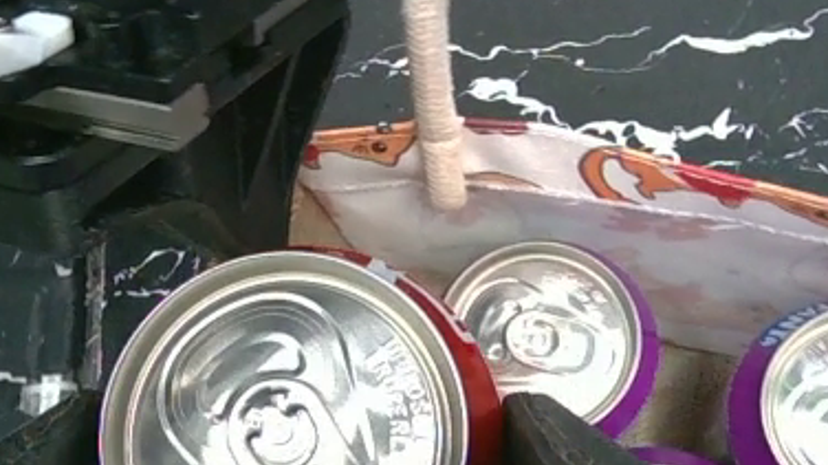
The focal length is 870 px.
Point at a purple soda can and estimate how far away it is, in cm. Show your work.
Location: (560, 322)
Edges: (452, 286), (657, 366)
Span in the image = sqrt((657 - 452)^2 + (366 - 286)^2) = 220 px
Actual span ≈ 5.8 cm
Depth = focal length * actual span / span in the image = 870 * 5.8 / 220 = 22.9 cm
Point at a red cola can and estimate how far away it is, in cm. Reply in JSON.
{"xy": [300, 439], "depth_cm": 12.4}
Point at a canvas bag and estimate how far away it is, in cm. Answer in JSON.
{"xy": [725, 252], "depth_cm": 22.2}
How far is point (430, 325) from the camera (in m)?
0.125
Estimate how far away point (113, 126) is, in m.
0.119
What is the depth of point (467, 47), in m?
0.383
